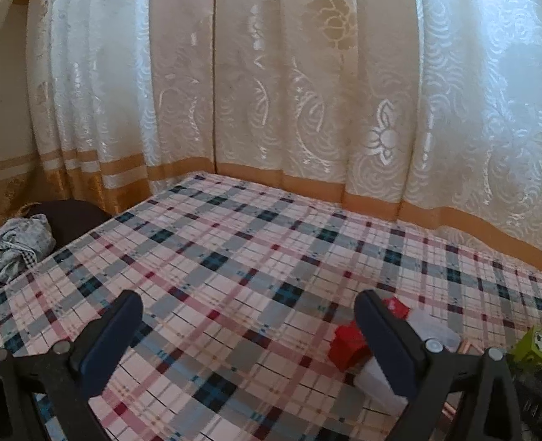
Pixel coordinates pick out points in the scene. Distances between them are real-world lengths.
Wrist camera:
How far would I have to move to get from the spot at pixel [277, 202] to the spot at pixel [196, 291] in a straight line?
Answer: 0.193 m
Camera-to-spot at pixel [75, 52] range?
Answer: 0.409 m
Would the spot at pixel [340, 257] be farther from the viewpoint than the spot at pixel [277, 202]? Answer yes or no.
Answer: no
